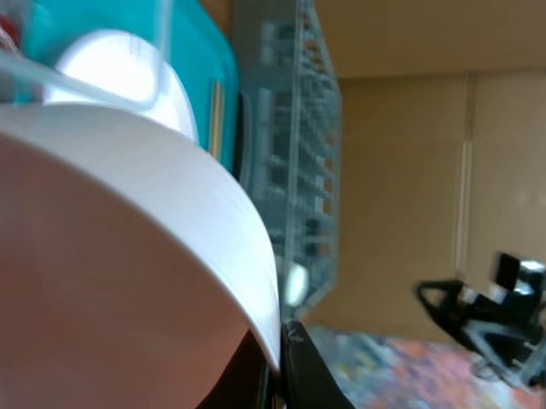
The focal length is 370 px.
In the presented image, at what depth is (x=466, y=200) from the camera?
1045 mm

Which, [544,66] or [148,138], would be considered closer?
[148,138]

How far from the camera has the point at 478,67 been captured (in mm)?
984

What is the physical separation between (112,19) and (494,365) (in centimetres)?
48.7

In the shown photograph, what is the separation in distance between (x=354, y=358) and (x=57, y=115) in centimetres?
119.4

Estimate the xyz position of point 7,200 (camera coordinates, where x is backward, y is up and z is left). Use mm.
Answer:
(-114, 1, 82)

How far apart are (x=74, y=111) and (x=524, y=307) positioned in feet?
1.590

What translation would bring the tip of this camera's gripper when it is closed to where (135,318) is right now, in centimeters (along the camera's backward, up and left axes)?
(-4.1, -0.8, 5.1)

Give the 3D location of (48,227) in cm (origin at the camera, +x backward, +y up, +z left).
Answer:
(-12.5, -0.8, 7.6)

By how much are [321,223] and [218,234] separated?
0.844 meters

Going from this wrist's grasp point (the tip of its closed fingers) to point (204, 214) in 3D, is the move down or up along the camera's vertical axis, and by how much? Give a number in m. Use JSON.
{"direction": "up", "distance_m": 0.032}

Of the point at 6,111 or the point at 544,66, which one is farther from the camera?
the point at 544,66

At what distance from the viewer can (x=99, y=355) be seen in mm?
132

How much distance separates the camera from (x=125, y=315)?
0.137 meters

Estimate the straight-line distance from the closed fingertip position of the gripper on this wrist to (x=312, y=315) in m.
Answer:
1.113

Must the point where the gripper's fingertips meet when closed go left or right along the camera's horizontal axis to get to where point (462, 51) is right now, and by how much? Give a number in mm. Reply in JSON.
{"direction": "right", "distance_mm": 470}

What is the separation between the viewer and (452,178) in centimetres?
105.5

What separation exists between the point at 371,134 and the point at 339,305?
0.530 meters

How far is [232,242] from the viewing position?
0.076m

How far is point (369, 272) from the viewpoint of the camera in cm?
111.3

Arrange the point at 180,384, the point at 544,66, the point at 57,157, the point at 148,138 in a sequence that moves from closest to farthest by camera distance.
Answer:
the point at 57,157, the point at 148,138, the point at 180,384, the point at 544,66

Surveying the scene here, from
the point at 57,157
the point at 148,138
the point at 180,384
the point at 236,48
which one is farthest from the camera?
the point at 236,48

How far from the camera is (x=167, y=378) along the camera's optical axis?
0.129 metres

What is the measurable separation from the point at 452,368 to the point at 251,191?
3.014 ft

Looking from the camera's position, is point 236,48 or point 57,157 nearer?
point 57,157

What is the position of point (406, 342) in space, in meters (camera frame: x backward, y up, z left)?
(-1.084, -0.410, -0.397)

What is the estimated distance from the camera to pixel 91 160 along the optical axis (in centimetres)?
6.4
